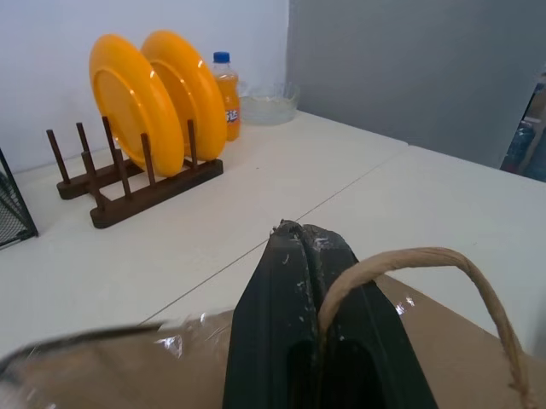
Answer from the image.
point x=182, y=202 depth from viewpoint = 45.0 centimeters.
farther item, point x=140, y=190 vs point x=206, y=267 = Point x=140, y=190.
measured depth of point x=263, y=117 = 71.2 centimeters.
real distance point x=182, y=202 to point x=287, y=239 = 39.1 centimeters.
